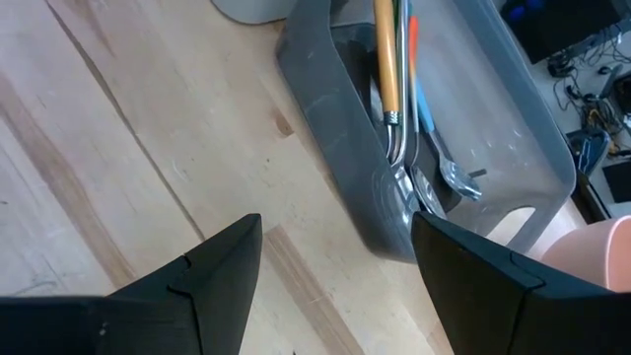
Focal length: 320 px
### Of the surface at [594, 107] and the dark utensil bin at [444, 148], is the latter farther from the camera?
no

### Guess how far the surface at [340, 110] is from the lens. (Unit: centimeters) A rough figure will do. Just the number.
19

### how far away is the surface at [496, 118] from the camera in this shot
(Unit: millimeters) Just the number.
331

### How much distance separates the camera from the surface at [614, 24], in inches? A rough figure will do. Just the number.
75

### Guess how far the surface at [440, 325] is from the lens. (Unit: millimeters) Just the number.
235

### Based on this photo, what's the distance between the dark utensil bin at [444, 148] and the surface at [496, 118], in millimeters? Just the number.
100

